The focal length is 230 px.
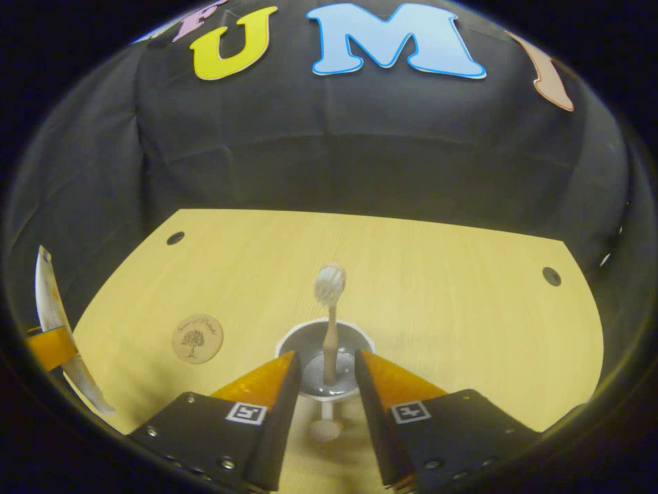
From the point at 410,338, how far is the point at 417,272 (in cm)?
13.1

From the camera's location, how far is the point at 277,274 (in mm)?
364

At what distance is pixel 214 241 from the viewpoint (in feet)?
1.514

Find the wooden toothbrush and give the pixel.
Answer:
(330, 322)

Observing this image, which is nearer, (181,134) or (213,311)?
(213,311)

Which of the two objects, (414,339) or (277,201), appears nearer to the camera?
(414,339)

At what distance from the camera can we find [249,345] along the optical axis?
257 millimetres

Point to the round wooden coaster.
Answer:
[197, 337]

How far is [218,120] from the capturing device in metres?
0.483

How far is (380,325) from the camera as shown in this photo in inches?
10.53

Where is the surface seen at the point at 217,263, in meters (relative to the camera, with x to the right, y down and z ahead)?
(-0.222, 0.037, 0.398)

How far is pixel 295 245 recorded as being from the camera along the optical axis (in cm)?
42.5

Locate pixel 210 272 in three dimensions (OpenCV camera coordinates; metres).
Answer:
(-0.229, 0.053, 0.379)

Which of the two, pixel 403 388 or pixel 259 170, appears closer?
pixel 403 388

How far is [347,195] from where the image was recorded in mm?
532

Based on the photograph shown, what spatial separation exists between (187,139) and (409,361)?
0.866 m

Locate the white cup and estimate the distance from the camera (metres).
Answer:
(303,342), 0.180 metres

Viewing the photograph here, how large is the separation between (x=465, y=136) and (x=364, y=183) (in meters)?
0.271

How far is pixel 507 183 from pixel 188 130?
36.32 inches

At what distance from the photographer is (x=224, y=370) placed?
0.223 metres
